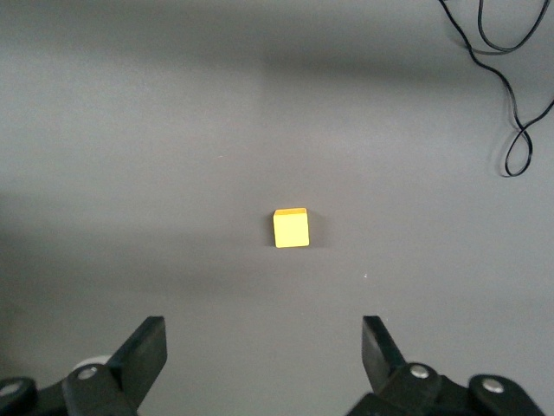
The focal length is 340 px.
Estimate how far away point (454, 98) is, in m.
0.507
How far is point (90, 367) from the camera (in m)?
0.105
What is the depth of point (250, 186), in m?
0.541
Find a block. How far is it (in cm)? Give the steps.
Pixel: (291, 220)
Endpoints: (275, 229), (307, 226)
Size in the image = √((307 - 275)² + (229 - 226)²) = 32 px
Actual size ≈ 4.8 cm
Depth = focal length · actual size / size in the image = 340 · 4.8 / 32 = 51.0 cm
